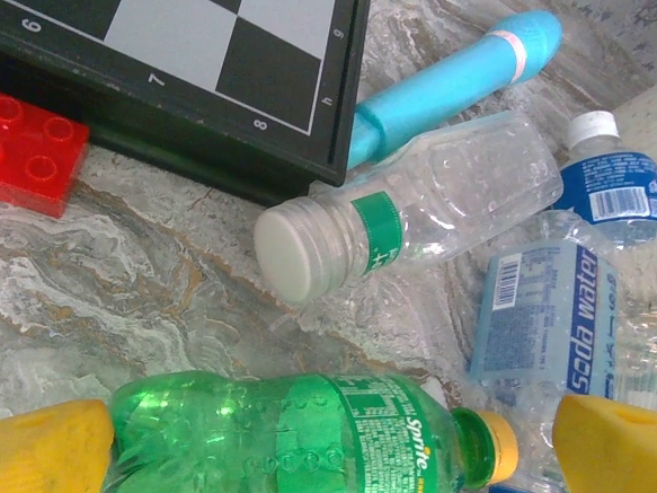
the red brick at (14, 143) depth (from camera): 5.8 inches
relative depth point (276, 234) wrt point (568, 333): -1.6 inches
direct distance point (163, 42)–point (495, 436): 8.0 inches
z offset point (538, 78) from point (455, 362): 5.0 inches
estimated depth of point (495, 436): 7.2 inches
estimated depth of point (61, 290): 6.2 inches
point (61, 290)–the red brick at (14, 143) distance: 2.1 inches
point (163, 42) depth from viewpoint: 6.4 inches
